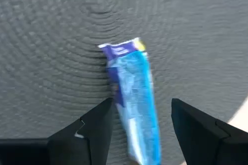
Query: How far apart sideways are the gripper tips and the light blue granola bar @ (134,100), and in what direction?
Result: Left 5 millimeters.
